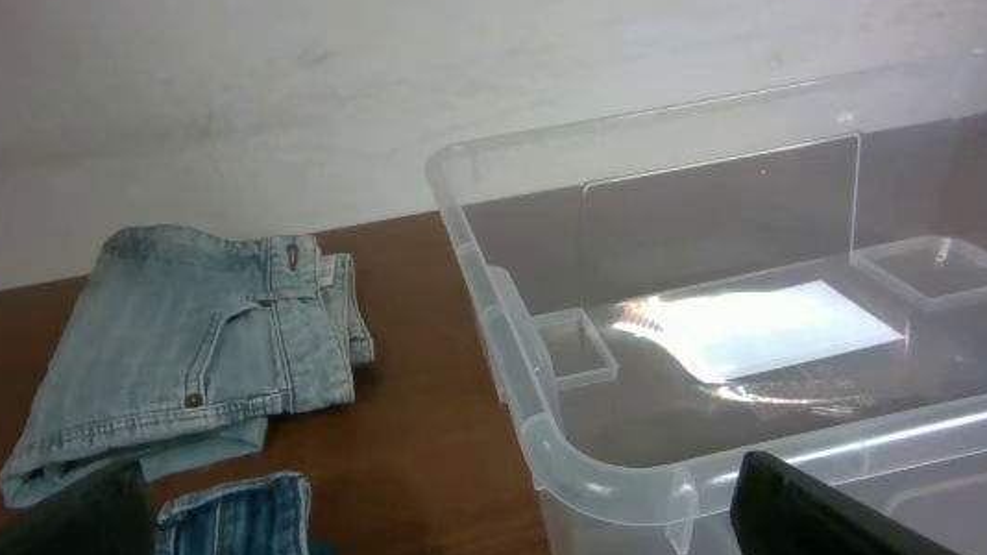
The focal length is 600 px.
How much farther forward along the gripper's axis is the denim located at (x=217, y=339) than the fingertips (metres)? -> 0.264 metres
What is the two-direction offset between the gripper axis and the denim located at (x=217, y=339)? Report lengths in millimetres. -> left by 151 millimetres; down by 139 millimetres
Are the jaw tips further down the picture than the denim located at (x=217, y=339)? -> yes
